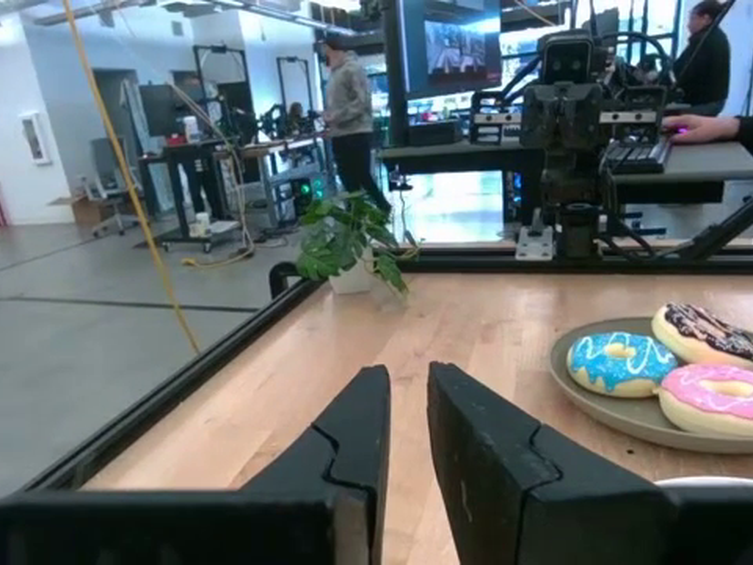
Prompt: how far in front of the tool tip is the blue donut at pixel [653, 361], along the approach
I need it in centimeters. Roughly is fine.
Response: approx. 26 cm

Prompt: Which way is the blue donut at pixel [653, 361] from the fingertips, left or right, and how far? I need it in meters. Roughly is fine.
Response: right 0.23 m

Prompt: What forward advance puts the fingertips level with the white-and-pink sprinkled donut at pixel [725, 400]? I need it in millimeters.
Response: approx. 198 mm

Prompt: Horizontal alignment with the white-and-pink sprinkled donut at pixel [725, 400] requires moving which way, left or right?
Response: right

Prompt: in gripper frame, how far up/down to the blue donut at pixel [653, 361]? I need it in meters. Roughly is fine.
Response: down 0.14 m

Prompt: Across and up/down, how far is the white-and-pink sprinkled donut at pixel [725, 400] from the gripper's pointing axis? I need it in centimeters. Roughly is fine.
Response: right 24 cm / down 13 cm

